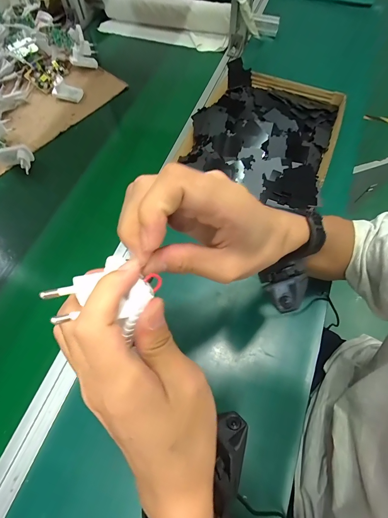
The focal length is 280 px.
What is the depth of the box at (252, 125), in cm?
52.8
